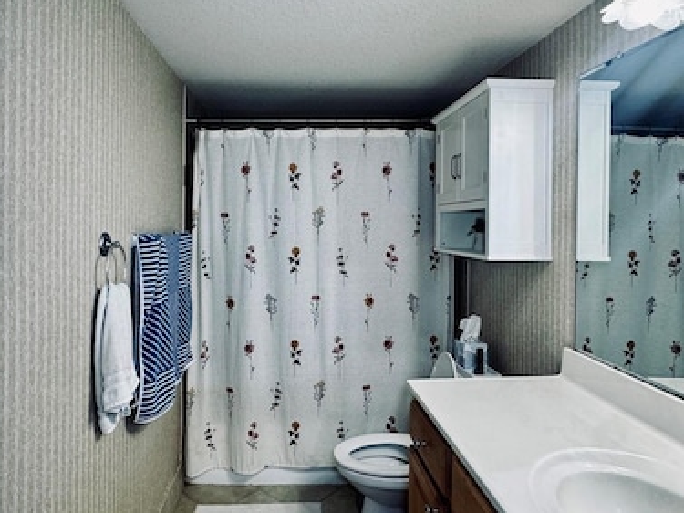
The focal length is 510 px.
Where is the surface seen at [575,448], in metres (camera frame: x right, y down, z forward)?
(0.56, 0.46, 1.33)

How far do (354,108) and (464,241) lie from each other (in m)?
1.17

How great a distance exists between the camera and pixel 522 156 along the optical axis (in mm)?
1984

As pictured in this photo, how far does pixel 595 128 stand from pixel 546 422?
3.19ft

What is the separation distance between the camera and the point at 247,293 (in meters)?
2.76

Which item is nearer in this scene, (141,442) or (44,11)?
(44,11)

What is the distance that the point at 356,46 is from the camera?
2.08 m

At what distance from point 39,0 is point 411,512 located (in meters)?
1.85

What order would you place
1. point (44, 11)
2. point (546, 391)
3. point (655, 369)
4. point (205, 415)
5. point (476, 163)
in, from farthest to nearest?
point (205, 415)
point (476, 163)
point (546, 391)
point (655, 369)
point (44, 11)

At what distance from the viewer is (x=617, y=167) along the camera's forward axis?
1670 mm

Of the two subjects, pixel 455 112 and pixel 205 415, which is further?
pixel 205 415

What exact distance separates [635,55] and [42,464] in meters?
1.94

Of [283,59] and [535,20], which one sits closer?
[535,20]

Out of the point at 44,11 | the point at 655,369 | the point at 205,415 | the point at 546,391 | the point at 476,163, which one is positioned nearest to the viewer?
the point at 44,11

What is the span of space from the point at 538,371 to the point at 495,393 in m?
0.43

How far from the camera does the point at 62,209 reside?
127 centimetres

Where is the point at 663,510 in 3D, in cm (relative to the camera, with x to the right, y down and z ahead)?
(67, 53, 117)

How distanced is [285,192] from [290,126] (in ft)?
1.54

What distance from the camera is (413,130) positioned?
2789 mm

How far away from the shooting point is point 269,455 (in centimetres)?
283

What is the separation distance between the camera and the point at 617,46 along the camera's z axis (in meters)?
1.59

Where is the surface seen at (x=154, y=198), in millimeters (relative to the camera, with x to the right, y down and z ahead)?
(-822, -259, 2131)

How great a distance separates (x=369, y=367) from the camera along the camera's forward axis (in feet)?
9.43
